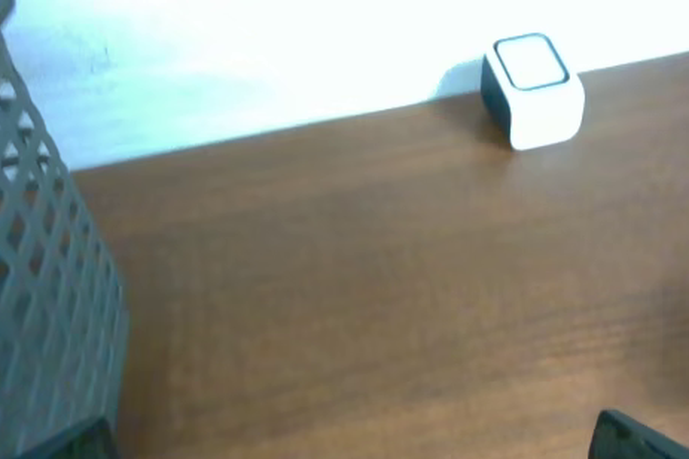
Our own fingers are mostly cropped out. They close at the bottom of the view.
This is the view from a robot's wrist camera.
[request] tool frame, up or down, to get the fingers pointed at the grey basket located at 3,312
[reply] Down.
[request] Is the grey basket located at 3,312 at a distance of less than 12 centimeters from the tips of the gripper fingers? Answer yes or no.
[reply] No.
